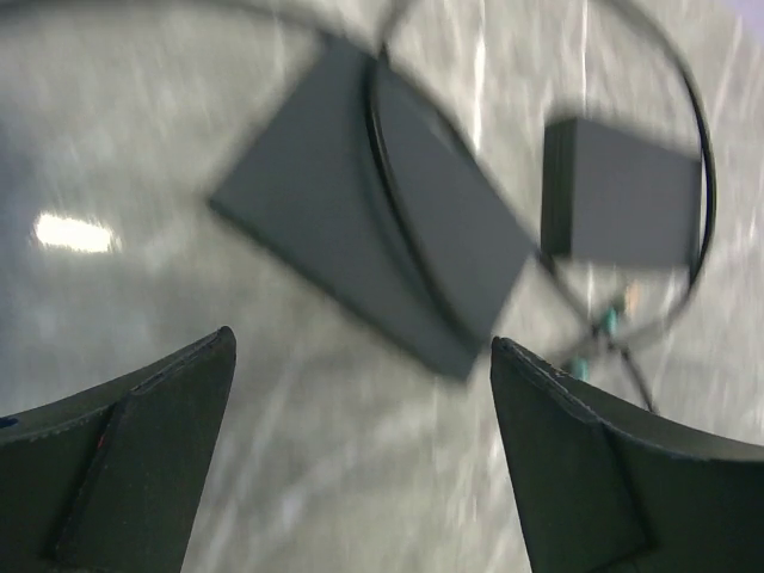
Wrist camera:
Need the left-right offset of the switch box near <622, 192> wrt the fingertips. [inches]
right 6.6
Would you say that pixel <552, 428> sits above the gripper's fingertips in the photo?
no
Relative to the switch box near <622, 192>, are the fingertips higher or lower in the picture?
lower
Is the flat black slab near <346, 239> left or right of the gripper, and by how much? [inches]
left 0.4
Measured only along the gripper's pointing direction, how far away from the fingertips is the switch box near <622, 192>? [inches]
6.7
